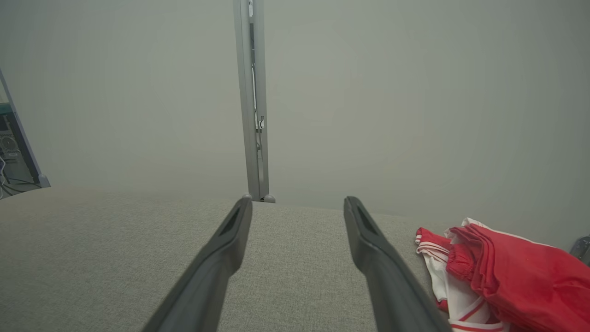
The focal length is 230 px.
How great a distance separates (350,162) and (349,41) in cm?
31.9

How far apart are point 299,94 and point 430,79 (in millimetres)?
338

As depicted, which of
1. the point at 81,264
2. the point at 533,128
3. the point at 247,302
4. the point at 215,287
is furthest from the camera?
the point at 533,128

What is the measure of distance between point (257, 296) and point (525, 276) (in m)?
0.273

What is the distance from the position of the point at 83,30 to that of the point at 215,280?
1.030 m

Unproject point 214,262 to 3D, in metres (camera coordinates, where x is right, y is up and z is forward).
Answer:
(-0.025, -0.025, 0.072)

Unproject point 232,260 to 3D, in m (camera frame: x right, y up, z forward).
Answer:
(-0.022, -0.027, 0.081)

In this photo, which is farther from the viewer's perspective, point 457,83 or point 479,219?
point 479,219

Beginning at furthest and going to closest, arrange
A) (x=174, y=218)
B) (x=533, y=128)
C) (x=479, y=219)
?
(x=479, y=219), (x=533, y=128), (x=174, y=218)

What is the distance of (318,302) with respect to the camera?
237mm

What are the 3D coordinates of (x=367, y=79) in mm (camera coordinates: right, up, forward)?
(192, 275, 592)

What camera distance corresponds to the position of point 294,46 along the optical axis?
602 millimetres

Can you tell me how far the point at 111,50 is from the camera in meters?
0.689

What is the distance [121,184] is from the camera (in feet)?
2.892

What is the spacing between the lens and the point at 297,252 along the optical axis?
313 mm

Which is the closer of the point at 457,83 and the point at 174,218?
the point at 174,218

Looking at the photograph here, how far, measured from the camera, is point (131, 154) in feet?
2.687

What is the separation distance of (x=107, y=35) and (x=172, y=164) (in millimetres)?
438

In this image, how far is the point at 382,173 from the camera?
0.671 metres

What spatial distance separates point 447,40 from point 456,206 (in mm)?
444

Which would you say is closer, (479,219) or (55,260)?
(55,260)

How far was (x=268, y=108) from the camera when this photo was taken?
0.676 meters

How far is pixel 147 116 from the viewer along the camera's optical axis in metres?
0.749
